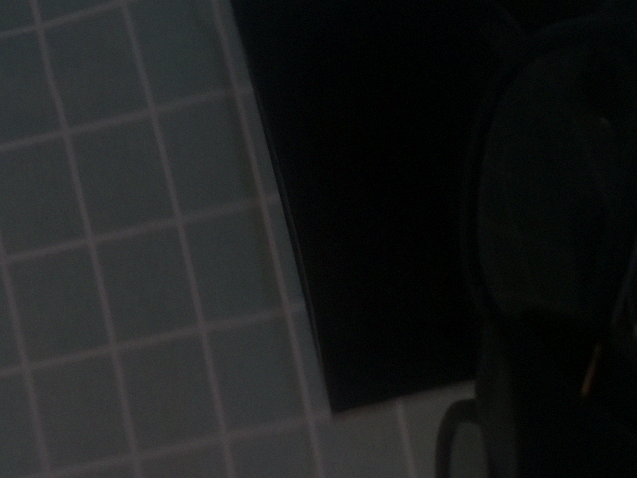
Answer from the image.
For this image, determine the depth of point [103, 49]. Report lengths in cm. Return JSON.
{"answer_cm": 28.9}
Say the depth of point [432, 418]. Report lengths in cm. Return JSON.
{"answer_cm": 28.4}
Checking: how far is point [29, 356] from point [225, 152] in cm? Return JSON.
{"answer_cm": 13.1}
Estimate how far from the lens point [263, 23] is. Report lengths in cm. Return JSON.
{"answer_cm": 26.7}
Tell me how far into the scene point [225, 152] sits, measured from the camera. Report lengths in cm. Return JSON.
{"answer_cm": 28.7}
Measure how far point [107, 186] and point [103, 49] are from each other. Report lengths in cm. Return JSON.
{"answer_cm": 6.6}
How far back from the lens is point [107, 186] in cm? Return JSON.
{"answer_cm": 28.6}
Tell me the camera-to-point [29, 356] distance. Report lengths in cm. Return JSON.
{"answer_cm": 28.1}
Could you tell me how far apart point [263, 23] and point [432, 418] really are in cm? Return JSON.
{"answer_cm": 19.5}
